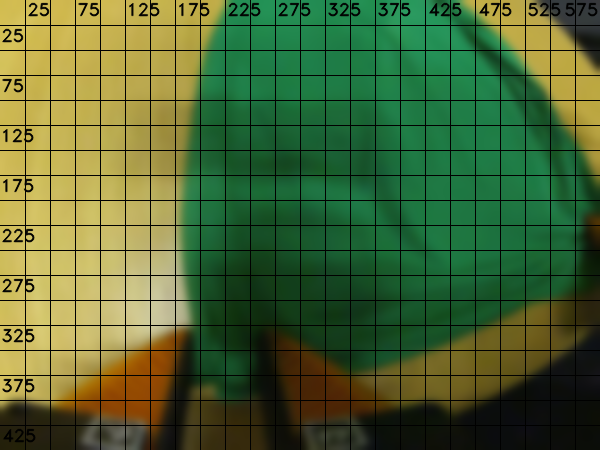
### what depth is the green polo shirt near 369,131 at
16.4 cm.

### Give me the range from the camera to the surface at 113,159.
12.4 cm.

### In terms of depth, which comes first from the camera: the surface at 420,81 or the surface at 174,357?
The surface at 174,357.

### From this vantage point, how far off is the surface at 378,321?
15.0 cm.

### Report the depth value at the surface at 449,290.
16.4 cm.

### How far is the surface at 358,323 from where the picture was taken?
14.7 cm.

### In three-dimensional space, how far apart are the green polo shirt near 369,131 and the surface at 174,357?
16.0 cm.

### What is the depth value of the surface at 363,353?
14.6 cm.

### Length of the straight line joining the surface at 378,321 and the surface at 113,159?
16.3 cm.

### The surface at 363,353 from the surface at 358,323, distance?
2.0 cm.

